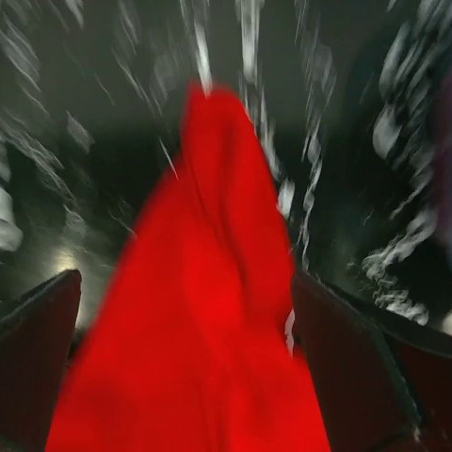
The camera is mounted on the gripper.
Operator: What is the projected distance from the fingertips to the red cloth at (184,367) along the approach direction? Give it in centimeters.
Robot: 2.3 centimeters
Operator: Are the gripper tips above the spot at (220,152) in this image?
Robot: no
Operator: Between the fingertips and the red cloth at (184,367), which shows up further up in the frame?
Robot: the fingertips
